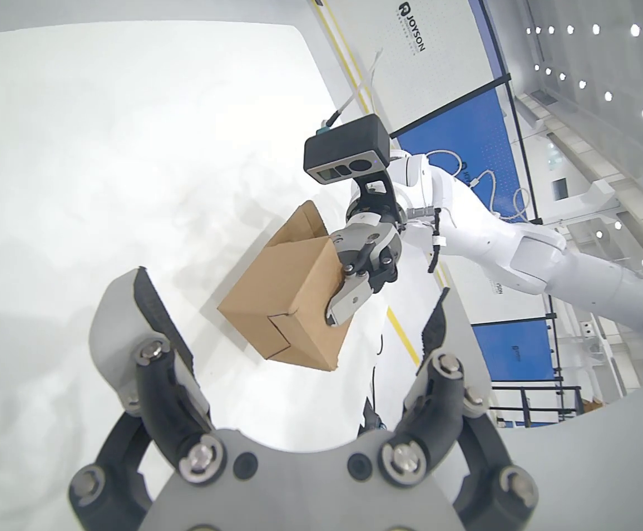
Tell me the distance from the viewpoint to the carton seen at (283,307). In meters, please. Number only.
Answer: 0.182
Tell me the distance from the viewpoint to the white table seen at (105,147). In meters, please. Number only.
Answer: 0.200
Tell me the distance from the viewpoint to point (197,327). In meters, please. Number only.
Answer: 0.235
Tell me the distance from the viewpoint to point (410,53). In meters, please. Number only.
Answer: 2.420
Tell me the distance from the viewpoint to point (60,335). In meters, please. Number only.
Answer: 0.151
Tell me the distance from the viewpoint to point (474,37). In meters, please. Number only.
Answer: 2.187
